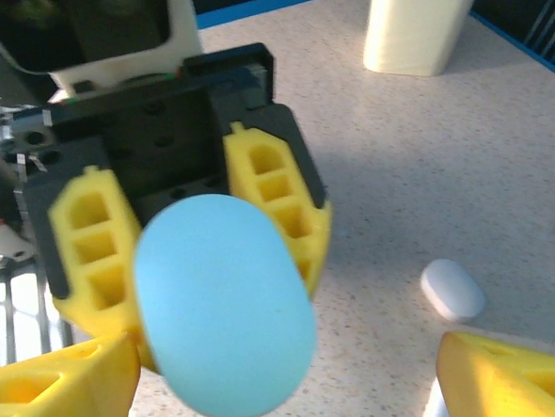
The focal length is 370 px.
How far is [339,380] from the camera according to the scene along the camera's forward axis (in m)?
0.311

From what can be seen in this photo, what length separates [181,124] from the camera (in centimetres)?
13.6

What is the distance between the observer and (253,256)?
95mm

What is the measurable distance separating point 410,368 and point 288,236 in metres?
0.263

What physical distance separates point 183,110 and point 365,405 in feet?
0.918

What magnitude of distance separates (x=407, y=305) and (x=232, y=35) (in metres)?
0.512

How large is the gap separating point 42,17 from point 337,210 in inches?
13.83

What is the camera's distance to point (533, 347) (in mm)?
320

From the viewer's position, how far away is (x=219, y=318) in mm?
85

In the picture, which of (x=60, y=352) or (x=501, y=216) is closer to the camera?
(x=60, y=352)

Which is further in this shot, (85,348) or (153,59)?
(153,59)

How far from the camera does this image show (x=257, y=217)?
0.332 ft

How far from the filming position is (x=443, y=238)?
1.266ft

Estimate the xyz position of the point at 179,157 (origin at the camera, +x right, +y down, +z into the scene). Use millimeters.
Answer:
(-39, -20, 148)

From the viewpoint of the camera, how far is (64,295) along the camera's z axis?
9.8cm

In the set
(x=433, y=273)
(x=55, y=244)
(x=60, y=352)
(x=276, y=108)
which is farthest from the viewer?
(x=433, y=273)

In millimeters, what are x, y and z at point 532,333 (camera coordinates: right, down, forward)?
(232, 114, 327)

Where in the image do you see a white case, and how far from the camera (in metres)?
[451, 289], 0.326 metres
